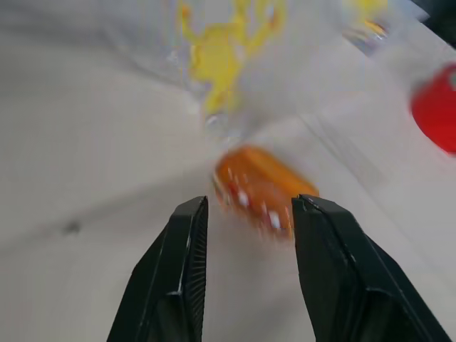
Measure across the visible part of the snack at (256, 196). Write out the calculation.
Real span ≈ 4.5 cm
Edges: (243, 216), (281, 162)
Span in the image = √((281 − 243)² + (216 − 162)²) = 66 px
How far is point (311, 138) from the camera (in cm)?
25.0
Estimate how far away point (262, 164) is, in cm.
17.9
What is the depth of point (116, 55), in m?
0.235
